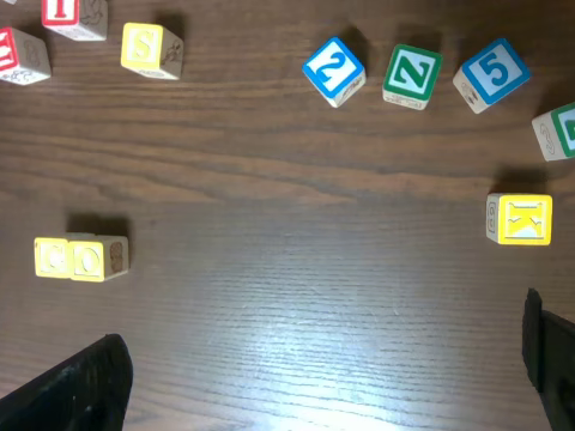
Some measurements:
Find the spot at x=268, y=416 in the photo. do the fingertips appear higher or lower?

Higher.

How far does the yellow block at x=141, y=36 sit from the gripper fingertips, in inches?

10 inches.

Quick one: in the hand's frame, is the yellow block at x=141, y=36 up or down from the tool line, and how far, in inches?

Up 3 inches.

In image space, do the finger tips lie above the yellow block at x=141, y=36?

No.

